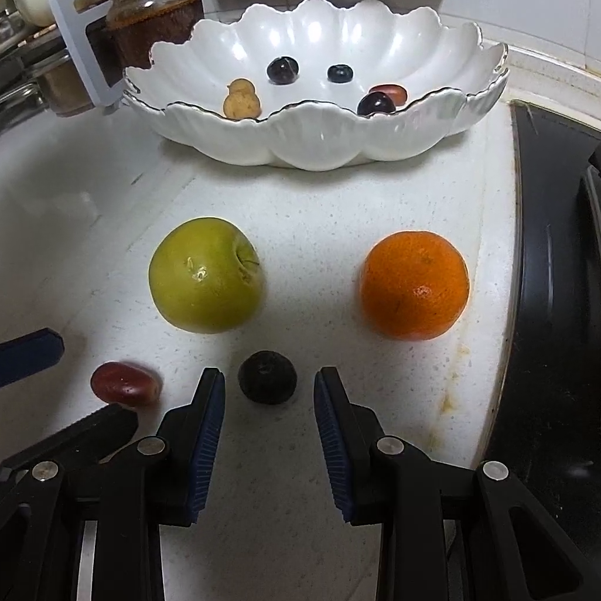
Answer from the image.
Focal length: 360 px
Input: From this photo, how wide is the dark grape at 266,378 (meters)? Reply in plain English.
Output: Width-wise, the dark grape at 266,378 comes in at 0.023 meters.
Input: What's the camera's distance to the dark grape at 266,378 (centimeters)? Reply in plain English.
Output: The z-distance from the camera to the dark grape at 266,378 is 13.2 centimeters.
